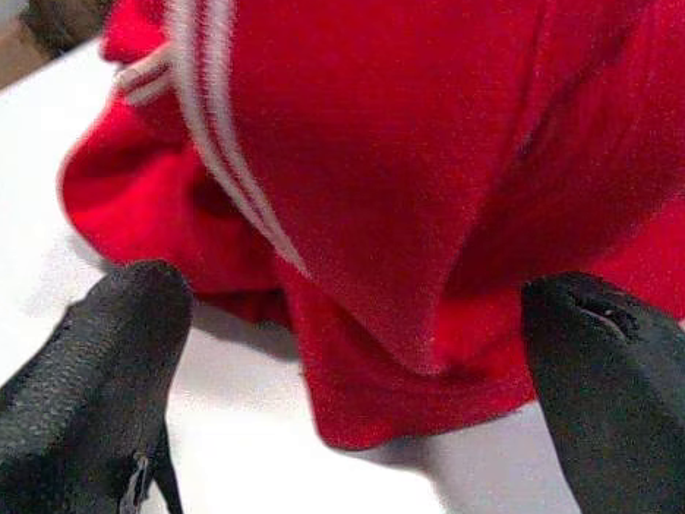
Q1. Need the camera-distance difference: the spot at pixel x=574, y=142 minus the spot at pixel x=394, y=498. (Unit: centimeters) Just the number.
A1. -5.6

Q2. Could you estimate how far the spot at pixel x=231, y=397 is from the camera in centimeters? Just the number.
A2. 18.9

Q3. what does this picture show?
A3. a crumpled piece of red fabric with pale stripes lies on a white surface, with two dark gripper fingers reaching in from the bottom.

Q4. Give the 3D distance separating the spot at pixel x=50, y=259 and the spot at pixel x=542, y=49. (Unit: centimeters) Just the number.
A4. 27.8

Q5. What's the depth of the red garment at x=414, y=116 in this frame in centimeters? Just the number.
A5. 7.4

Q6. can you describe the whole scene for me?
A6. a bunched-up red cloth, probably some clothing, with pale striped trim rests on a white surface. two dark gripper fingers come in from the lower left and lower right, on either side of the cloth's lower part. a bit of brownish background shows in the top left corner.

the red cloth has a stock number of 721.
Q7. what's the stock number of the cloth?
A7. it's 721.

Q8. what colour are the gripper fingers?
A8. they're black or very dark grey.

